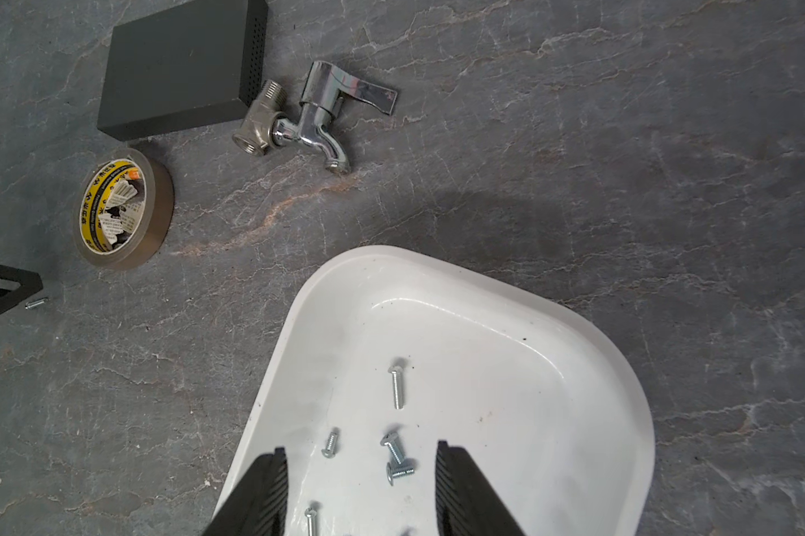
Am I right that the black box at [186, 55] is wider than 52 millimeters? Yes.
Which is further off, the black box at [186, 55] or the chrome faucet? The black box.
